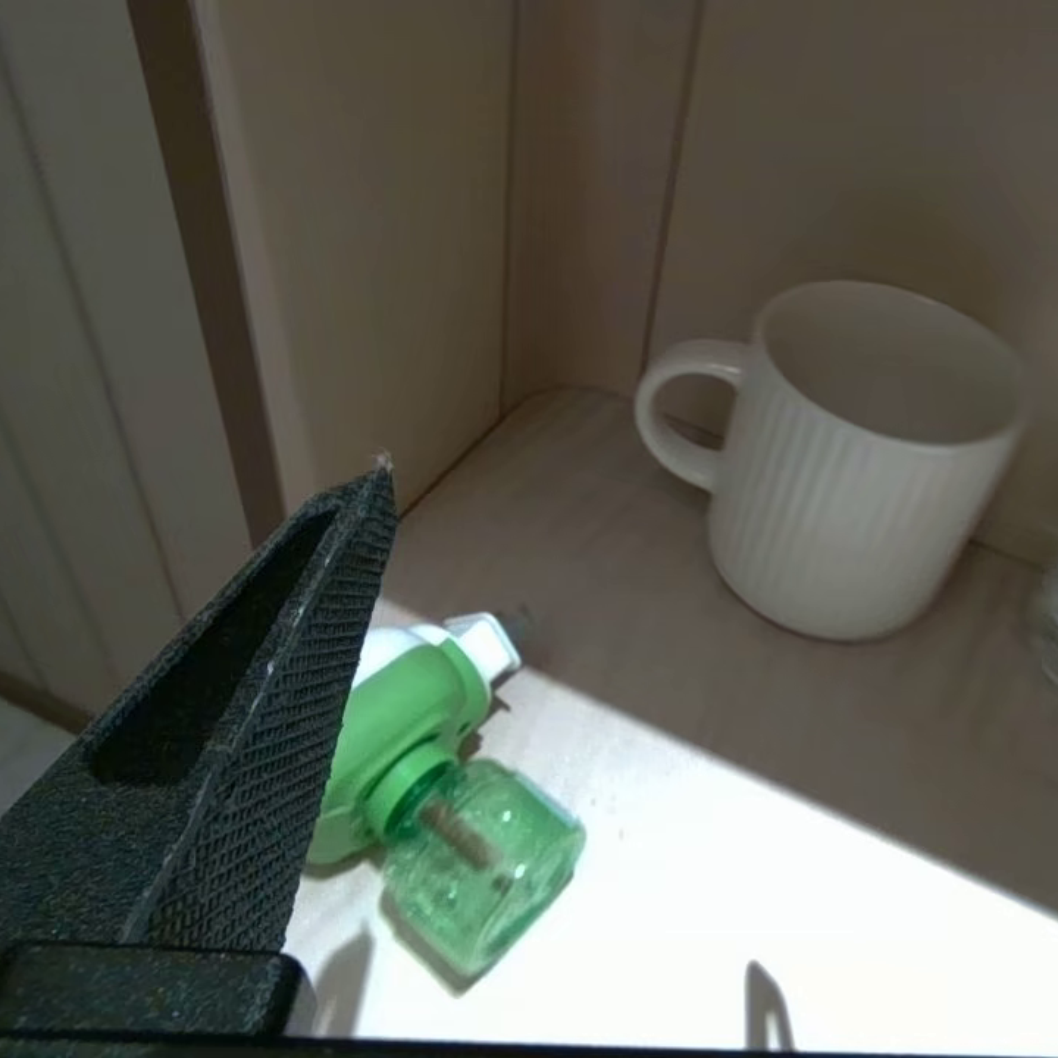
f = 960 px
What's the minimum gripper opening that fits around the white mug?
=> 119 millimetres.
